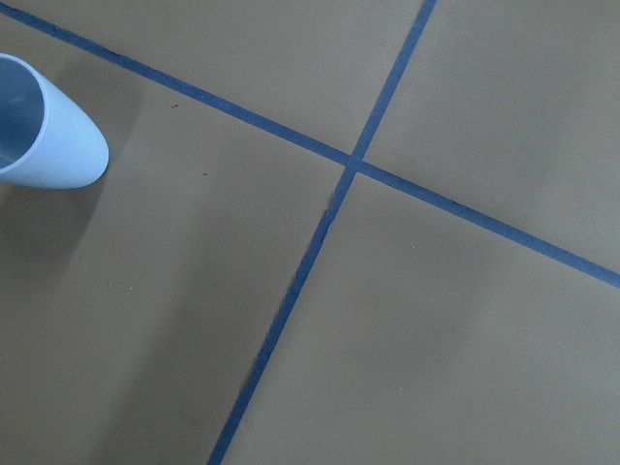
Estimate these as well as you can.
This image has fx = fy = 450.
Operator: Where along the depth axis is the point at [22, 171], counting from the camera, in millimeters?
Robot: 283
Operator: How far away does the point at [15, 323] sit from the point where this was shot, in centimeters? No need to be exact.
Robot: 37
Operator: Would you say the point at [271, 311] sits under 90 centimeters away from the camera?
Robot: Yes.
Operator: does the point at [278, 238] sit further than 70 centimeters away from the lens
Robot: No.
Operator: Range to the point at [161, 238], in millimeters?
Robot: 370
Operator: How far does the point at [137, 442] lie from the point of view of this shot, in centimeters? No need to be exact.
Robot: 36
